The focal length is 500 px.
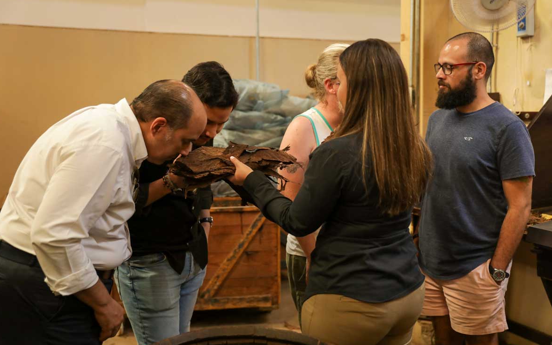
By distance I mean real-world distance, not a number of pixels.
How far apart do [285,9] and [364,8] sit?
36.1 inches

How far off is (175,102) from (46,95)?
3.79m

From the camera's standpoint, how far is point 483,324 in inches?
96.0

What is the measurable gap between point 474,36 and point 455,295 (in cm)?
129

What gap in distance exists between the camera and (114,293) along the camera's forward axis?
3589 millimetres

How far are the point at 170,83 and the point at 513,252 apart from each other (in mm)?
1781

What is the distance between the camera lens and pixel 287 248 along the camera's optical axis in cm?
207

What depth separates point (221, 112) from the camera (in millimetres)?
1830

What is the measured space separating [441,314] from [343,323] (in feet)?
4.64

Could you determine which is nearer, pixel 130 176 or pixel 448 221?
pixel 130 176

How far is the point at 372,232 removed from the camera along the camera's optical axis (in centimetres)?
143

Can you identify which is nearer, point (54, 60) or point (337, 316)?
point (337, 316)

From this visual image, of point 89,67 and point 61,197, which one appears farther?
point 89,67

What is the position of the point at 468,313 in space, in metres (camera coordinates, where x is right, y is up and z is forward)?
(0.95, -0.70, 2.44)

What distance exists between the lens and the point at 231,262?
3766 mm

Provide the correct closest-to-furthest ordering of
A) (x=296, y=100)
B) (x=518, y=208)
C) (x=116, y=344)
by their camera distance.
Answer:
(x=518, y=208) → (x=116, y=344) → (x=296, y=100)

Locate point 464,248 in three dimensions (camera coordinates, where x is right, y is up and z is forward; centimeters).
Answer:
(91, -37, 239)

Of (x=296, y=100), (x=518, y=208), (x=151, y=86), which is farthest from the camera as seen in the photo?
(x=296, y=100)

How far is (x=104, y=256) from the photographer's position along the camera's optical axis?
1424 mm

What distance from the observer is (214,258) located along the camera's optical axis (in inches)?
148

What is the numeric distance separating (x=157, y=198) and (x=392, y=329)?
87 cm

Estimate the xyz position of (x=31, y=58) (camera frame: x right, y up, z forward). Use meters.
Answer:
(-2.30, 1.07, 4.65)

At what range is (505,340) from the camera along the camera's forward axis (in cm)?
342
